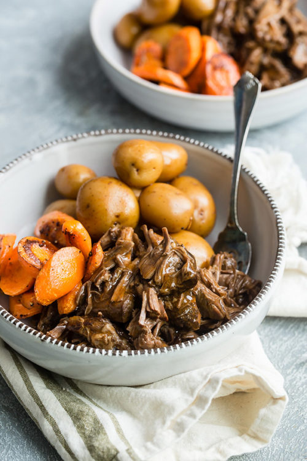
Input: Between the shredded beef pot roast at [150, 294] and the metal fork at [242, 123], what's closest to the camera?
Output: The shredded beef pot roast
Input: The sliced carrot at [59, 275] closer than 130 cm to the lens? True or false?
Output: True
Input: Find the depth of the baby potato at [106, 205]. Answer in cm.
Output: 58.0 cm
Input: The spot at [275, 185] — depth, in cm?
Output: 68.7 cm
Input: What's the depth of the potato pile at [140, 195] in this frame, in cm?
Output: 60.3 cm
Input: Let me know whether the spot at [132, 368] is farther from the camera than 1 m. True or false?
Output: False
